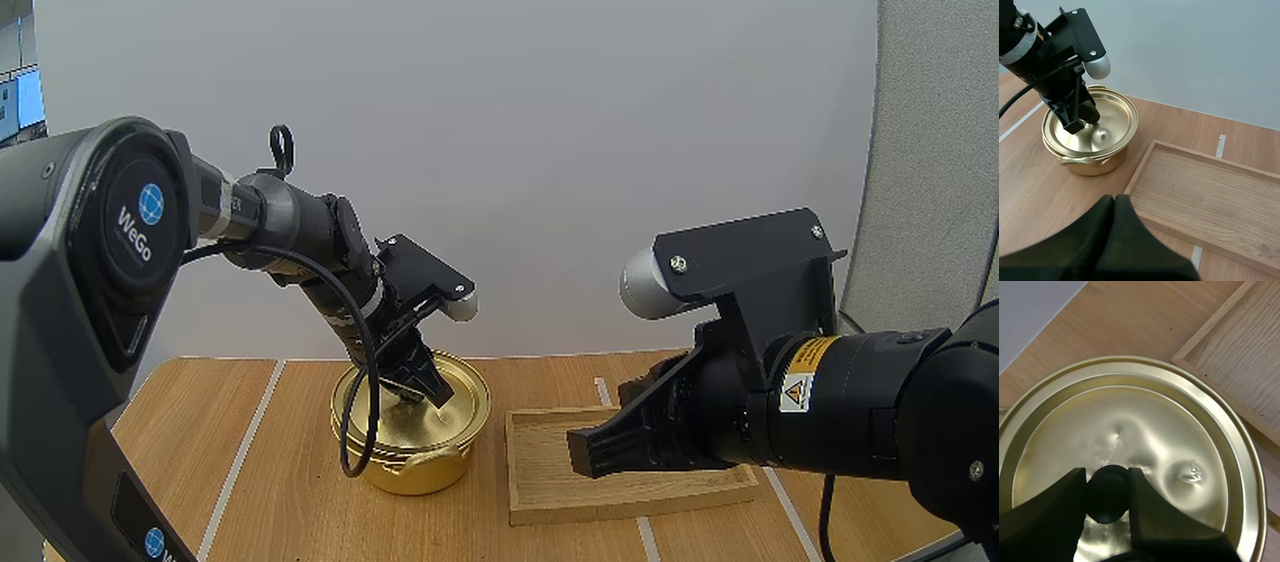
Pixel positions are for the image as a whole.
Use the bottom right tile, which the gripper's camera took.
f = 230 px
**Now find how far the black knob near (1107, 496) is from pixel (1153, 328).**
0.187 metres

**depth from camera for the black knob near (1107, 496)**
0.116 metres

**How far away does pixel (1076, 458) sit from the point where this was shot?**
0.149 metres

**Any idea how far pixel (1269, 470) is from pixel (1238, 474)?**
0.085 metres

**Can you estimate how far pixel (1189, 424) is from pixel (1082, 462)?**
0.073 metres

